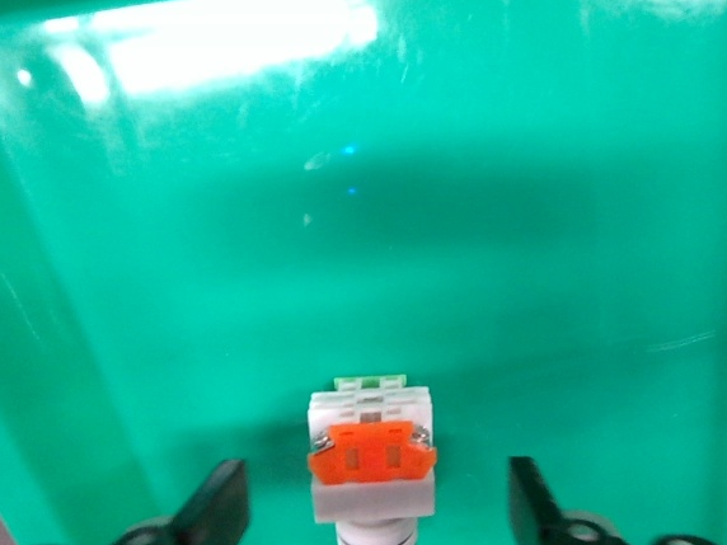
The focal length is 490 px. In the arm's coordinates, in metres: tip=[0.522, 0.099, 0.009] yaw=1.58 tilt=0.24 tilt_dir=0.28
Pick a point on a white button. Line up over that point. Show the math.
White button: at (371, 470)
Spot straight below the gripper: (379, 495)
Offset right in the picture ≈ -0.002 m
Offset up in the picture ≈ 0.023 m
Picture right, in the arm's axes = (cos(yaw), sin(yaw)) = (cos(1.58), sin(1.58)) = (-0.009, 1.000)
Picture up, in the arm's axes = (-sin(yaw), cos(yaw)) = (-1.000, -0.009)
Move = offset right * picture right + offset up * picture up = -0.002 * (-0.009, 1.000) + 0.023 * (-1.000, -0.009) = (-0.023, -0.002) m
Goal = tip + move = (0.522, 0.099) + (-0.023, -0.002) = (0.499, 0.097) m
Length of the move = sqrt((-0.023)^2 + (-0.002)^2) = 0.023 m
Lined up already (within 0.02 m)? 0.023 >= 0.02, so no
